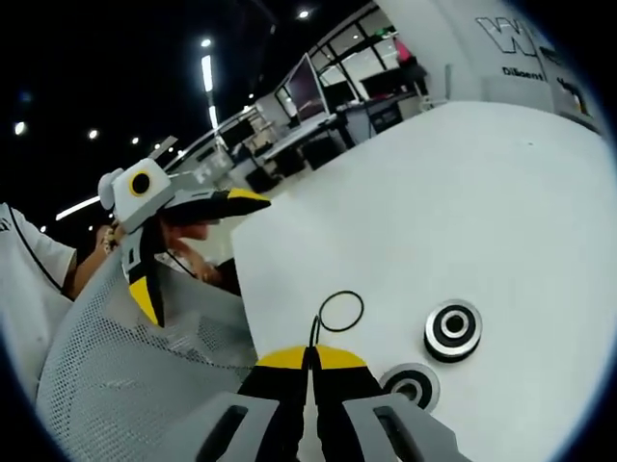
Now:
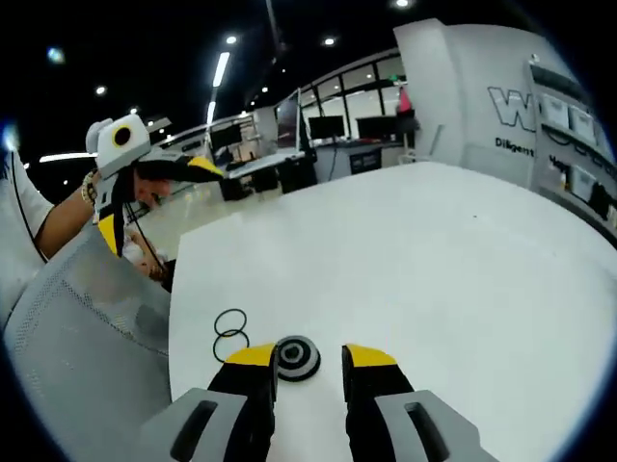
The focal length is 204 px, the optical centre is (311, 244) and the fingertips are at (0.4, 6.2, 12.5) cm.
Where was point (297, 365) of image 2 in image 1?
[462, 340]
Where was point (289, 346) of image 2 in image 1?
[448, 315]
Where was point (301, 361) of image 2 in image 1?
[466, 335]
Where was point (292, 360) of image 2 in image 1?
[455, 334]
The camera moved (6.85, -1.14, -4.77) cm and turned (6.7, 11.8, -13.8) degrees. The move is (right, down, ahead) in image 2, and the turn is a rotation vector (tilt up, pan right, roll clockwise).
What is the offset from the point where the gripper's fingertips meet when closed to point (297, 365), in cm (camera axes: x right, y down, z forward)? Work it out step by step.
In image 1: (462, 340)
Lens distortion: too large to triangulate
Estimated depth ≈ 14.5 cm
Right of the camera ≈ -1.1 cm
Down from the camera ≈ 9.8 cm
From the fingertips = (right, down, depth) - fingertips = (-1.1, 9.8, 14.5) - (0.4, 6.2, 12.5) = (-1.5, 3.6, 2.0) cm
Between the fingers? no
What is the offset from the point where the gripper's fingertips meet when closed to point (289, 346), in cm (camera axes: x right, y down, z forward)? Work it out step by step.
In image 1: (448, 315)
Lens distortion: too large to triangulate
Estimated depth ≈ 16.1 cm
Right of the camera ≈ -1.9 cm
Down from the camera ≈ 8.8 cm
From the fingertips = (right, down, depth) - fingertips = (-1.9, 8.8, 16.1) - (0.4, 6.2, 12.5) = (-2.3, 2.6, 3.6) cm
Between the fingers? no
